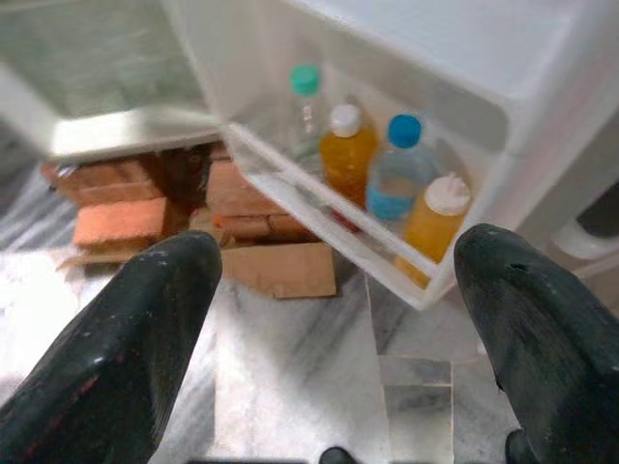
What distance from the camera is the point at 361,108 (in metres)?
0.390

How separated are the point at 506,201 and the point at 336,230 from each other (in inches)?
11.72

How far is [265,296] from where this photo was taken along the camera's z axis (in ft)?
2.708

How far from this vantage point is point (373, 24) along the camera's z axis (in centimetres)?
24.4

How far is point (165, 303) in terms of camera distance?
6.9 centimetres

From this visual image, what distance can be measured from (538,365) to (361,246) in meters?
0.442

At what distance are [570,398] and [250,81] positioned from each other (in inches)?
18.11

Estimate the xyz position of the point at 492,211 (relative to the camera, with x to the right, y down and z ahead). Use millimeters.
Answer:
(125, -14, 274)

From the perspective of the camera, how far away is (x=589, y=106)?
0.580 ft

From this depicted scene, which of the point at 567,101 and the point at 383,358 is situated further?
the point at 383,358

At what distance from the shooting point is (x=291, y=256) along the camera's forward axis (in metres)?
0.787

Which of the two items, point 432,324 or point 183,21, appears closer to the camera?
point 183,21

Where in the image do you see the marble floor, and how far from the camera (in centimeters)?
(291, 367), 75.4 centimeters

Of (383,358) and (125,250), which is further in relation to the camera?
(125,250)

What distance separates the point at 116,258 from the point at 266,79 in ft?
1.931

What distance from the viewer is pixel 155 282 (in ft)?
0.224

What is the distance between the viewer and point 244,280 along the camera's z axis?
0.801 metres

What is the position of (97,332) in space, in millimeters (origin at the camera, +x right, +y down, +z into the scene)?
(-33, 15, 59)
